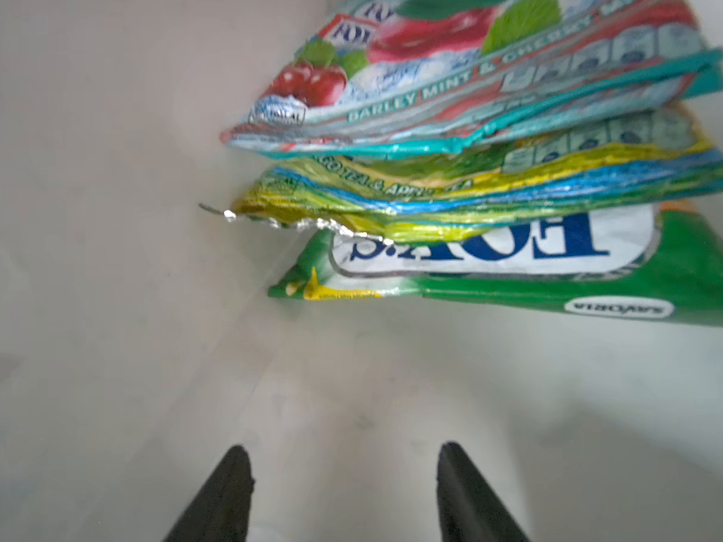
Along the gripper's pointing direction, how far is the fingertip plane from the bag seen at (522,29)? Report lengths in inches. roughly 3.2 in
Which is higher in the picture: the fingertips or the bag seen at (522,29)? the bag seen at (522,29)
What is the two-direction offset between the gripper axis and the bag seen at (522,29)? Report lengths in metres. right: 0.059 m; up: 0.086 m
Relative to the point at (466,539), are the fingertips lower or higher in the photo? higher
